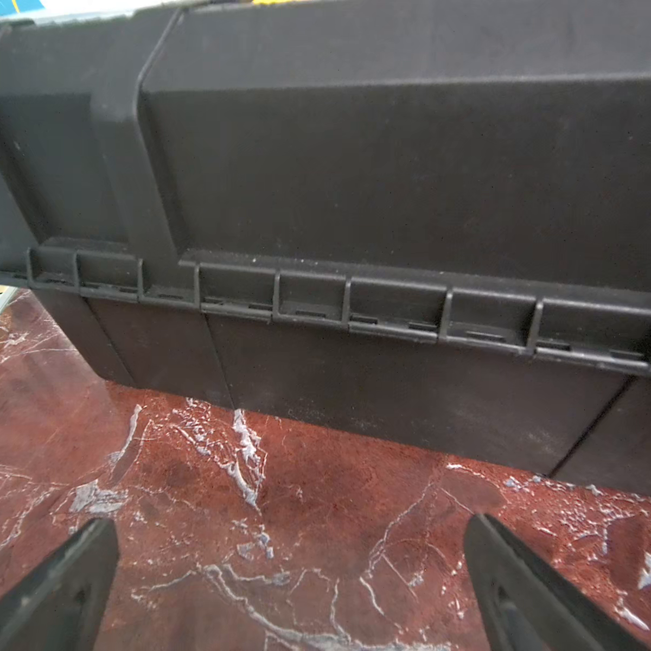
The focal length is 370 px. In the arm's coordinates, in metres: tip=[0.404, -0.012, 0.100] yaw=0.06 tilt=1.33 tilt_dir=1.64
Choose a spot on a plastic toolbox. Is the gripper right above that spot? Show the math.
Plastic toolbox: at (327, 213)
Where the gripper would land: (301, 622)
Gap right in the picture ≈ 0.015 m
Gap up in the picture ≈ 0.072 m
Picture right, in the arm's axes = (cos(yaw), sin(yaw)) = (cos(0.06), sin(0.06)) = (0.998, 0.060)
Picture up, in the arm's axes = (-sin(yaw), cos(yaw)) = (-0.060, 0.998)
Move = gap right × picture right + gap up × picture up = 0.015 × (0.998, 0.060) + 0.072 × (-0.060, 0.998) = (0.011, 0.073) m
Goal = tip + move = (0.404, -0.012) + (0.011, 0.073) = (0.415, 0.061) m
Length of the move = √(0.011² + 0.073²) = 0.074 m
Lined up (within 0.02 m)? 0.074 ≥ 0.02, so no
